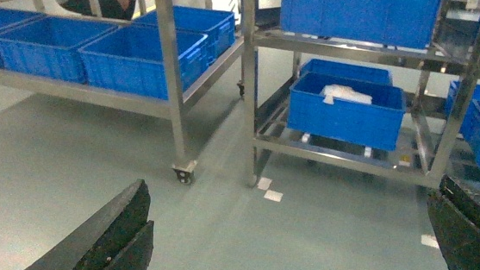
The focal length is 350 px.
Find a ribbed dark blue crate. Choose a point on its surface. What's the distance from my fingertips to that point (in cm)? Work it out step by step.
Where the fingertips would meet: pixel (294, 185), depth: about 10.0 cm
Ribbed dark blue crate: pixel (371, 126), depth: about 127.4 cm
Forward = object depth - fingertip depth = 127.4 - 10.0 = 117.4 cm
Right of the fingertips: about 38.4 cm
Down from the fingertips: about 5.1 cm
Distance = sqrt(forward^2 + right^2 + down^2) = sqrt(117.4^2 + 38.4^2 + 5.1^2) = 123.6 cm
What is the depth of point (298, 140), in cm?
145.4
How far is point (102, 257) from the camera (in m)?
0.076
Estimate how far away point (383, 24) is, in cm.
104.1
